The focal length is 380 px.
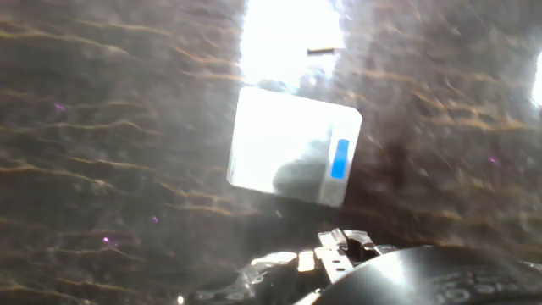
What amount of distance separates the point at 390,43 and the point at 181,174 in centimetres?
26.3

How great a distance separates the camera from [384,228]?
42.7 centimetres

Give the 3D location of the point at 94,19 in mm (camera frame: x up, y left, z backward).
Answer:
(139, 188, -397)

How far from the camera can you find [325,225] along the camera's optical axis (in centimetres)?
42.6

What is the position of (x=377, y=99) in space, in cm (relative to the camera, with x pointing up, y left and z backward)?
(5.9, -10.7, -40.8)

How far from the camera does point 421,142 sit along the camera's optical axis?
415mm

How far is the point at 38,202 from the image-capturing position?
42.3cm

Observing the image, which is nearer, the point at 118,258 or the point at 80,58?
the point at 80,58

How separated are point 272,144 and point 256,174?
0.037 metres

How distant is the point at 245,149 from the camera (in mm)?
412

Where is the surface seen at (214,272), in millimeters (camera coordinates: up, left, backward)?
(-133, 70, -435)

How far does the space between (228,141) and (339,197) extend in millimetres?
136

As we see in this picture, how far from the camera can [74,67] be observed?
0.403m

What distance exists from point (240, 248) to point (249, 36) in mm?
230

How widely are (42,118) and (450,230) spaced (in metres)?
0.459

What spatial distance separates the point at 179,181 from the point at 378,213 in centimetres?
22.1

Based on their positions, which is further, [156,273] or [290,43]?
[156,273]

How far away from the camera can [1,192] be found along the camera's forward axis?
42.1 centimetres

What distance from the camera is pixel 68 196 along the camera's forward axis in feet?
1.385

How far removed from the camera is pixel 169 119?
0.411 metres
